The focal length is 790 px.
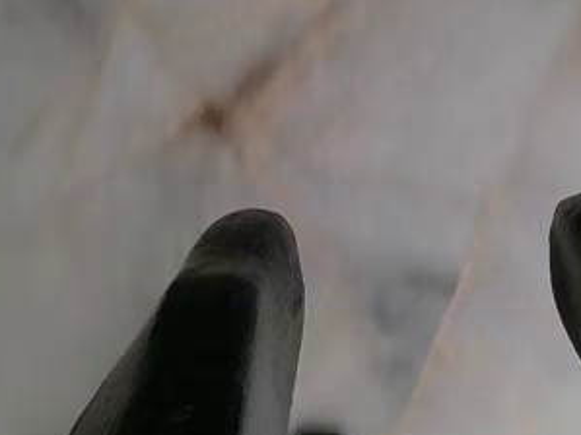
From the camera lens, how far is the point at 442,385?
25.21 inches

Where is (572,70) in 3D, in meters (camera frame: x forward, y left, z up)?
(0.675, -0.252, 0.130)

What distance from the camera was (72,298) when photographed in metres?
0.722

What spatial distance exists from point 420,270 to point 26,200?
37.7 cm

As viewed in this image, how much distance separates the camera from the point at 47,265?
73.7cm

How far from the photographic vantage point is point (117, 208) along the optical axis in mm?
728

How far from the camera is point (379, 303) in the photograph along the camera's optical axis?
663 millimetres

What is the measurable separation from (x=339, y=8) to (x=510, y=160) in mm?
215

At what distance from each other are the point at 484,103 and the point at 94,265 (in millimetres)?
377

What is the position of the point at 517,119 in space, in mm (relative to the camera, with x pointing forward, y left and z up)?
(672, -200, 86)

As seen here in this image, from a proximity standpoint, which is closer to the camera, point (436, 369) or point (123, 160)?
point (436, 369)

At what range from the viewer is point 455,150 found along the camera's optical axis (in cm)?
67.6

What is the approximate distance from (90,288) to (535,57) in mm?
448

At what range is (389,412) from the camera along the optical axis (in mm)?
645

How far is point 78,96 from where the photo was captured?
0.770 meters

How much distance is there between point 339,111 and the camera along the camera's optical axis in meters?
0.702

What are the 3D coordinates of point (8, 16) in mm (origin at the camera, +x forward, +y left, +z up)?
(816, 289, 208)

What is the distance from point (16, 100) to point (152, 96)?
0.491 feet

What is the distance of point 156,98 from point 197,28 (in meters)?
0.079
